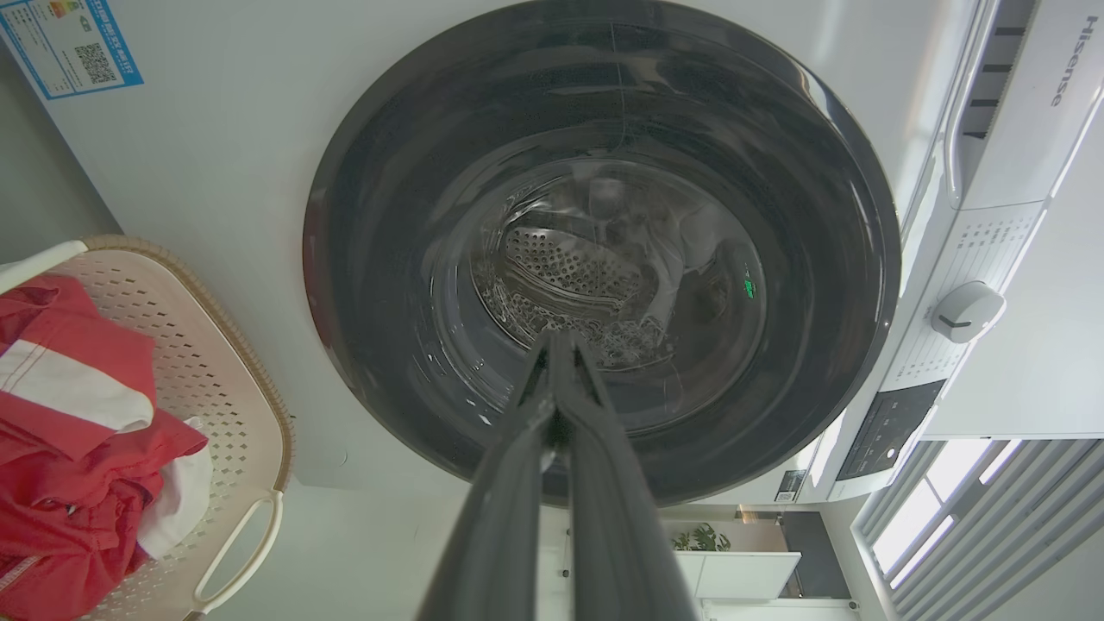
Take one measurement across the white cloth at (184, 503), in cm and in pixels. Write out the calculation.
Actual size ≈ 4.5 cm
Endpoints: (160, 493), (205, 512)
Size in pixels = sqrt((205 - 160)^2 + (512 - 493)^2) = 49 px
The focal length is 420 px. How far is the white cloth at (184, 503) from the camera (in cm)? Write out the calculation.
Depth = focal length * actual size / size in pixels = 420 * 4.5 / 49 = 38.6 cm
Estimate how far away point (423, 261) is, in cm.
36.8
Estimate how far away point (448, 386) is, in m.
0.44
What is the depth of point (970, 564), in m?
1.77
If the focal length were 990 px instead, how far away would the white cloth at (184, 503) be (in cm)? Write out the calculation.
Depth = focal length * actual size / size in pixels = 990 * 4.5 / 49 = 90.9 cm
